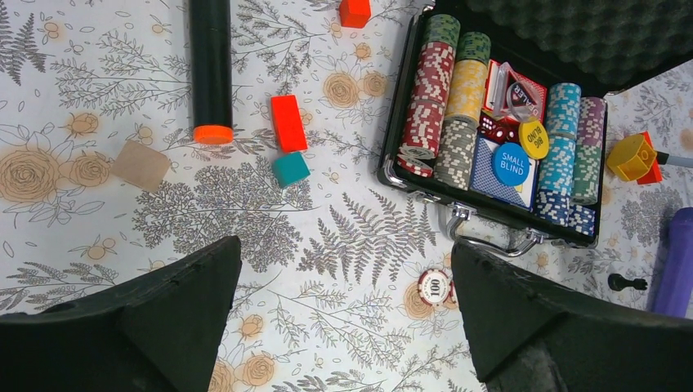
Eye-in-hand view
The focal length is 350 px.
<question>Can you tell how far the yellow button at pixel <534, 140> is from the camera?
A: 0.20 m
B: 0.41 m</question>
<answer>B</answer>
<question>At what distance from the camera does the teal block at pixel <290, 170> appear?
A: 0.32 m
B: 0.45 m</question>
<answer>A</answer>
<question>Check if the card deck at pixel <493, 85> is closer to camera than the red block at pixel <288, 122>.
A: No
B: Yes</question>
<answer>A</answer>
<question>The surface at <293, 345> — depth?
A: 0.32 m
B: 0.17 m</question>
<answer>A</answer>
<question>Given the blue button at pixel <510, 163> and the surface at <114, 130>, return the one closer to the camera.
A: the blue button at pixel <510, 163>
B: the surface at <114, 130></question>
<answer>B</answer>
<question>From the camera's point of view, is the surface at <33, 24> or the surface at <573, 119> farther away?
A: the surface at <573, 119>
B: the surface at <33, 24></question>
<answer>A</answer>
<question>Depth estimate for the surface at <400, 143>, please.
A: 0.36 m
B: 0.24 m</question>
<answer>A</answer>
